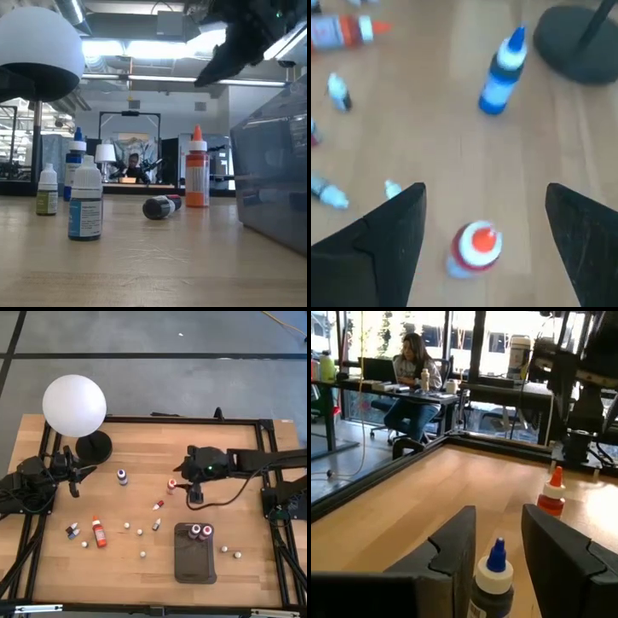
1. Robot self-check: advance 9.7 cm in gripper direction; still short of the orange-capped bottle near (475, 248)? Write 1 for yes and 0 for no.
0
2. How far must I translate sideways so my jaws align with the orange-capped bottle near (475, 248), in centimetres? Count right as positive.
-0.3
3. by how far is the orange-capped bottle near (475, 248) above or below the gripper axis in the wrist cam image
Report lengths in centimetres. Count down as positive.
6.0
